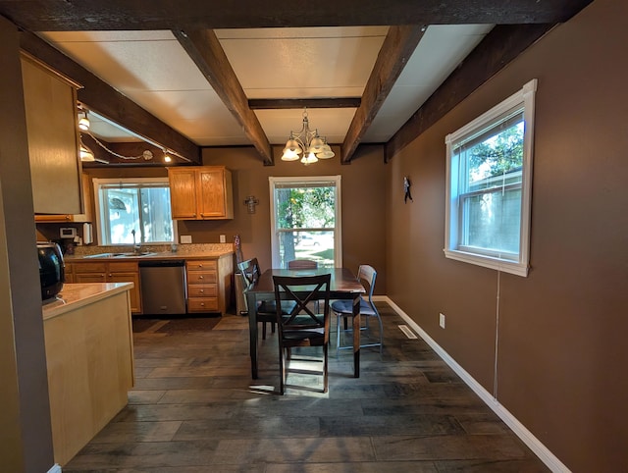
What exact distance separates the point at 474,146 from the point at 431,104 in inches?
32.8

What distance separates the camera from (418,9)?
1162 millimetres

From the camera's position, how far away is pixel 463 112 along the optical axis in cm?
213

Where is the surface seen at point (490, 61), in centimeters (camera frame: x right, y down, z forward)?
(117, -116, 177)

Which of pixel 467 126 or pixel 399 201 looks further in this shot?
pixel 399 201

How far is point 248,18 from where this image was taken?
120 centimetres

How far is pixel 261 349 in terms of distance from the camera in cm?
280

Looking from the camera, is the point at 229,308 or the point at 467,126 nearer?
the point at 467,126

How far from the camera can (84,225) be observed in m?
4.20

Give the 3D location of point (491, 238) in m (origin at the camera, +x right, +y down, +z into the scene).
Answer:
(1.28, 0.02, 1.94)

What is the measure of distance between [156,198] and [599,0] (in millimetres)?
4899

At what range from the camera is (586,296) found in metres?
1.21

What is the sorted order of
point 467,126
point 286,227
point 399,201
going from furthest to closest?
point 286,227, point 399,201, point 467,126

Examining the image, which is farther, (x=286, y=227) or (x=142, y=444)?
(x=286, y=227)

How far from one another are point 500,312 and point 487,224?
638 mm

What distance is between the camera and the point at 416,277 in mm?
3162

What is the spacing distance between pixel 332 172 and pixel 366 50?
2.42 meters

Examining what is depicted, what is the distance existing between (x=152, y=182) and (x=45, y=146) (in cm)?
308

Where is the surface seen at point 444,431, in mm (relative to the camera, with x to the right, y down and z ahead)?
(809, 1203, 1653)

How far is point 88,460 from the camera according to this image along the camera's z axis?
151 cm

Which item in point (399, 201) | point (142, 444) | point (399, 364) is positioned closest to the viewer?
point (142, 444)

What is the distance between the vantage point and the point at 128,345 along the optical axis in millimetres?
2006

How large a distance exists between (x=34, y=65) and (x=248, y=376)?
96.3 inches
